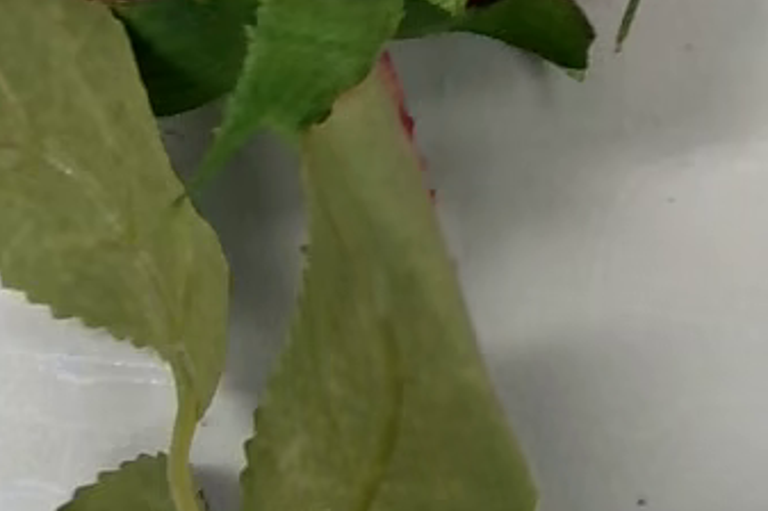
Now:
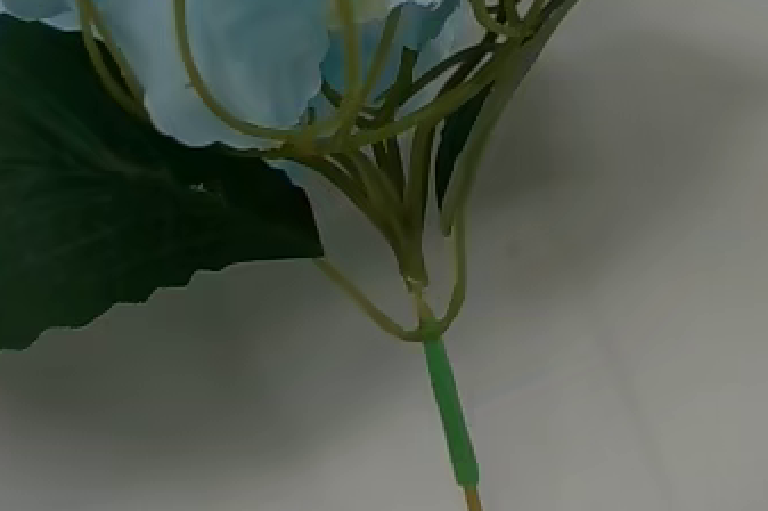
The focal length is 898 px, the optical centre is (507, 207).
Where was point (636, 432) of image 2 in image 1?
out of view
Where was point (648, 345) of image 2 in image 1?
out of view
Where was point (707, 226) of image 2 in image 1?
out of view
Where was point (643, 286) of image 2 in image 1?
out of view
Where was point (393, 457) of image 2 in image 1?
out of view
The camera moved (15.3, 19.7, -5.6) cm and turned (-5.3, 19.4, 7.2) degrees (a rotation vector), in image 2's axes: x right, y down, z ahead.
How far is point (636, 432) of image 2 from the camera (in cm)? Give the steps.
Same point in image 1: out of view, so can't triangulate
Depth by eye ≈ 22.4 cm
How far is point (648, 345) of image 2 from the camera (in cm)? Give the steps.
Same point in image 1: out of view, so can't triangulate
Depth by eye ≈ 22.7 cm
